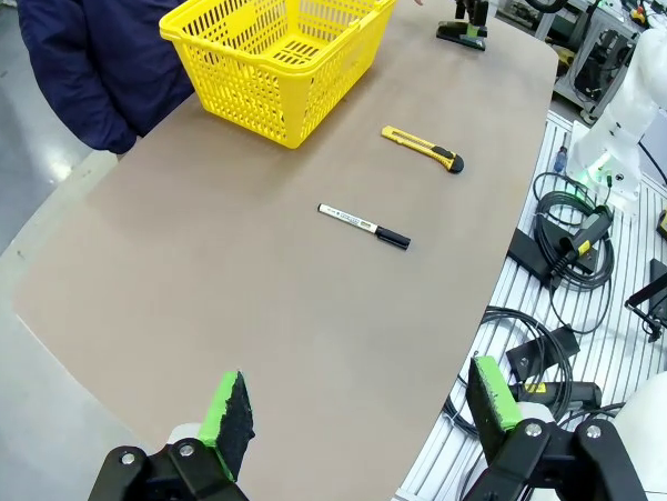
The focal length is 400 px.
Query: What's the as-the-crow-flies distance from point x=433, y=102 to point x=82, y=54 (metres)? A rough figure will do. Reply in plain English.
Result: Measured in 3D, the distance from point x=433, y=102 to point x=82, y=54 is 0.67 metres.
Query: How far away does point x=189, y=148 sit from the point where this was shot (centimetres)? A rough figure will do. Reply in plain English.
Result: Looking through the camera, point x=189, y=148 is about 60 centimetres away.
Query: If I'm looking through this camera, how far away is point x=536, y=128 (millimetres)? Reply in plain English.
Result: Point x=536, y=128 sits 699 millimetres from the camera.
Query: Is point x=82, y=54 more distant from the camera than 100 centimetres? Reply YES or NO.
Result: NO
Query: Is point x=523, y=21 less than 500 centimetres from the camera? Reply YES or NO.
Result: YES
